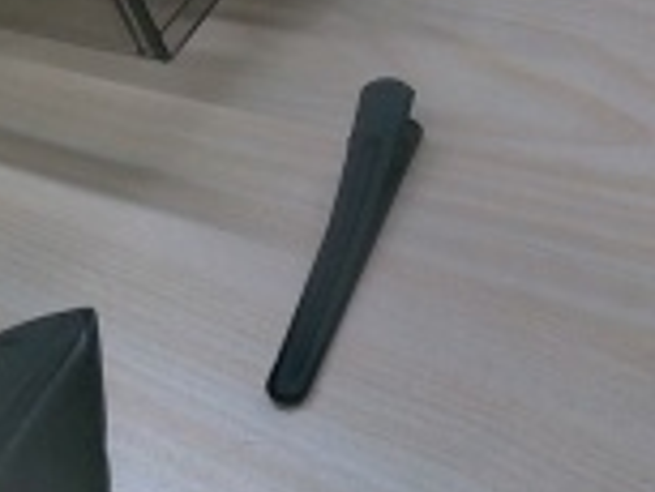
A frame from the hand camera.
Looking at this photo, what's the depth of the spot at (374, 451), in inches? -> From the viewpoint of this photo, the spot at (374, 451) is 6.4 inches away.
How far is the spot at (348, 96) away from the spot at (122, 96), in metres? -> The distance of the spot at (348, 96) from the spot at (122, 96) is about 0.061 metres.
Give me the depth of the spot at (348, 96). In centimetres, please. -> The spot at (348, 96) sits 23.0 centimetres from the camera.
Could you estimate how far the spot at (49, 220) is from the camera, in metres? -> The spot at (49, 220) lies at roughly 0.220 metres from the camera.
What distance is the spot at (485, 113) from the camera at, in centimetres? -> The spot at (485, 113) sits 21.8 centimetres from the camera.
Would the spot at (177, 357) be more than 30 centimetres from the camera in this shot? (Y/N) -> N
